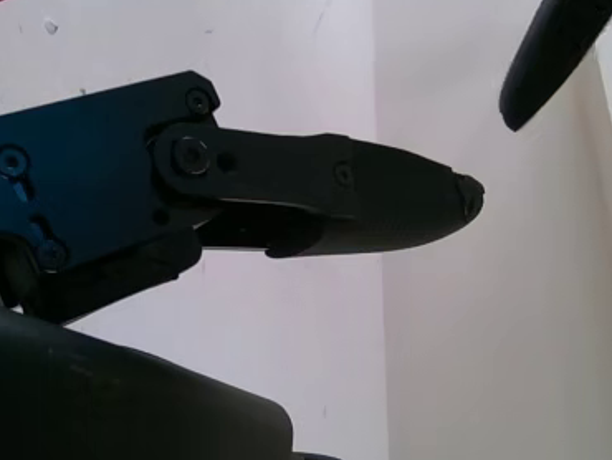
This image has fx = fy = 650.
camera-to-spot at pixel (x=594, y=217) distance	661 millimetres.
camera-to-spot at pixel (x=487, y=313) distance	663 millimetres.
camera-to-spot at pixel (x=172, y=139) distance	89 millimetres.
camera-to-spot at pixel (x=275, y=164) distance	97 millimetres.
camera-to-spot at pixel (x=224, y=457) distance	78 millimetres.
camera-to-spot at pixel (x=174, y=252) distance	91 millimetres.
